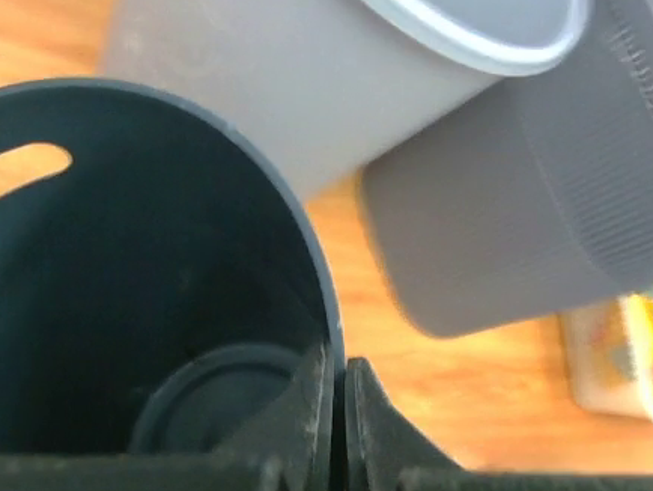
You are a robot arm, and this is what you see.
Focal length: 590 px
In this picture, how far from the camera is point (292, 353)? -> 218 mm
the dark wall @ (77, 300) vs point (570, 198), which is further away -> point (570, 198)
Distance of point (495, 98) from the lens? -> 421 mm
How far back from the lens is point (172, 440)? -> 229 mm
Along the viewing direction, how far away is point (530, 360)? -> 629 mm
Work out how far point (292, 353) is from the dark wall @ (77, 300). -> 80 mm
